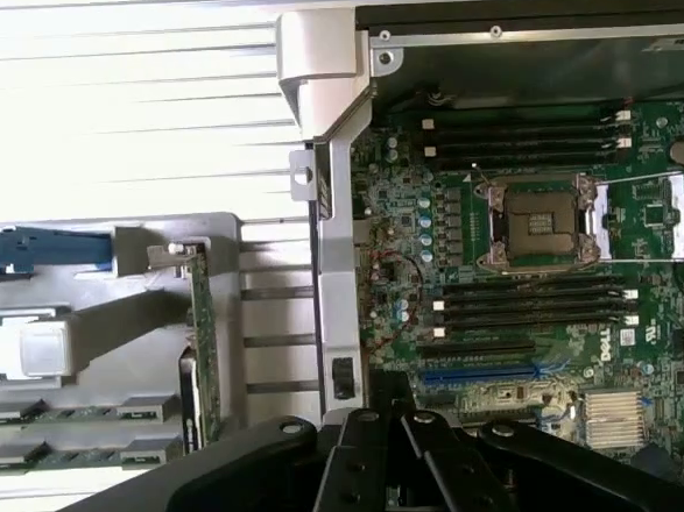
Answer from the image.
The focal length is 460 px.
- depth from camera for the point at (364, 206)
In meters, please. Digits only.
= 0.360
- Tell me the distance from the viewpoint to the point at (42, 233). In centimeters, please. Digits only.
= 27.0
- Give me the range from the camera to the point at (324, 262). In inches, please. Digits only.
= 8.4
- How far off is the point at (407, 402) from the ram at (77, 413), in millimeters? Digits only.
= 348
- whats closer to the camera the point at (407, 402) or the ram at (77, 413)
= point at (407, 402)
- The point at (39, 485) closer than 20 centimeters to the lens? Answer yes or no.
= No
